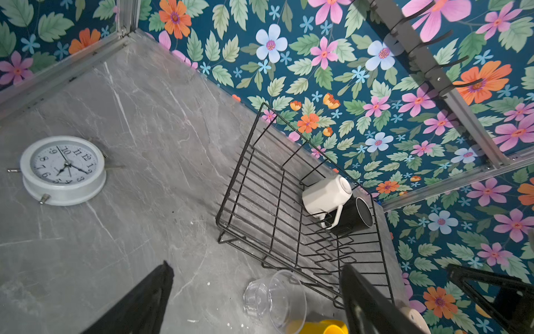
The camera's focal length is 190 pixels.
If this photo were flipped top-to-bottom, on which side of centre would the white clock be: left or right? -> Left
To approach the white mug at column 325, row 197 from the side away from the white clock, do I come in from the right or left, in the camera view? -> Right
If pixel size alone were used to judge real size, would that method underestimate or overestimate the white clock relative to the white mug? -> Overestimate
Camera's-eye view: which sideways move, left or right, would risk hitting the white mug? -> Right
